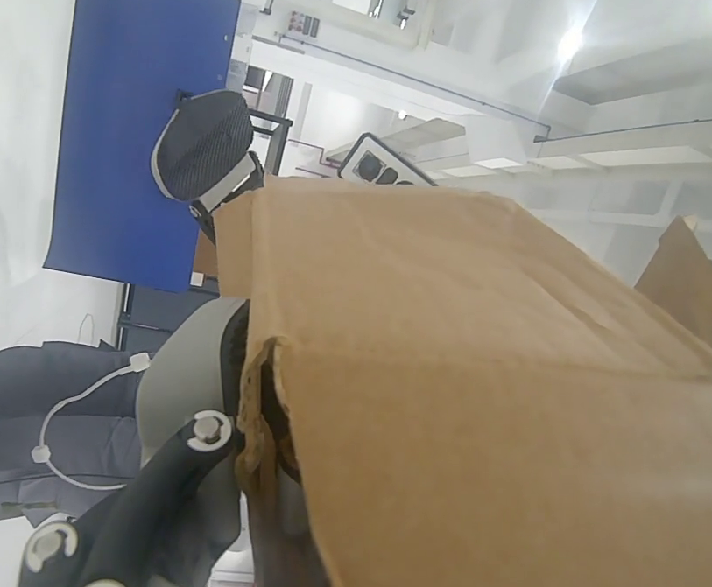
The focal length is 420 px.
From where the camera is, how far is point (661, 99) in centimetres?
492.0

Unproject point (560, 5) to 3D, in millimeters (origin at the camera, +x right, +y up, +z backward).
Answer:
(2169, 3070, -5130)

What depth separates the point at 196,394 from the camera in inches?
3.83

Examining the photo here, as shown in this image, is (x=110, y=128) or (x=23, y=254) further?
(x=110, y=128)

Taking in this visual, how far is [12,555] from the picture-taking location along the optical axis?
186.9 cm

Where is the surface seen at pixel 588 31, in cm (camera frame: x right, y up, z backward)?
(241.6, 275.1, -507.8)

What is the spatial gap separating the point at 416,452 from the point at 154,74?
610mm

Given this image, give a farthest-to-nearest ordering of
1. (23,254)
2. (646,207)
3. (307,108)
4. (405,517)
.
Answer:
(307,108)
(646,207)
(23,254)
(405,517)

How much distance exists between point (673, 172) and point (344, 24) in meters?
3.910

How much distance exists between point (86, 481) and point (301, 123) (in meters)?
6.891

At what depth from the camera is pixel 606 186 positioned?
5567mm

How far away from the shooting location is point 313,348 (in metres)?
0.078

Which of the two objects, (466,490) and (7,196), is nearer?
(466,490)

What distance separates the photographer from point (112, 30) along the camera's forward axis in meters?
0.493

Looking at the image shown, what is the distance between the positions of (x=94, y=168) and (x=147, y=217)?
0.299 feet

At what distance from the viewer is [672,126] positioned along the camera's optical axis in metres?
4.693

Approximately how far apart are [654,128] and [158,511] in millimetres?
5847

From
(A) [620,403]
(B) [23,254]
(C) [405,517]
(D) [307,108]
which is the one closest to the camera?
(C) [405,517]

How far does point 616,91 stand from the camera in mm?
5285

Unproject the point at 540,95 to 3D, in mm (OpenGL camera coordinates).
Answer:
(2205, 2384, -5814)

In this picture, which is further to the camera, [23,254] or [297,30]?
[297,30]

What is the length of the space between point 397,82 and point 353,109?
1.428m

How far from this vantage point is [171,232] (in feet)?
1.885
